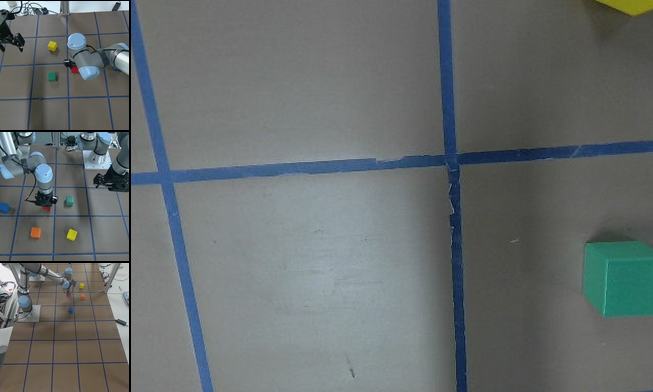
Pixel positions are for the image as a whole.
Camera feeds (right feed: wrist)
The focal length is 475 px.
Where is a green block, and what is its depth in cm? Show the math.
Location: (622, 278)
Edges: (625, 241), (625, 316)
Size in pixels = 316 - 241 = 75 px
Actual size ~ 6.4 cm
Distance from the camera = focal length * actual size / size in pixels = 475 * 6.4 / 75 = 40.5 cm
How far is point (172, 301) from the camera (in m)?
0.43
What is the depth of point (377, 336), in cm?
43.9
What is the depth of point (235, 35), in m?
0.37
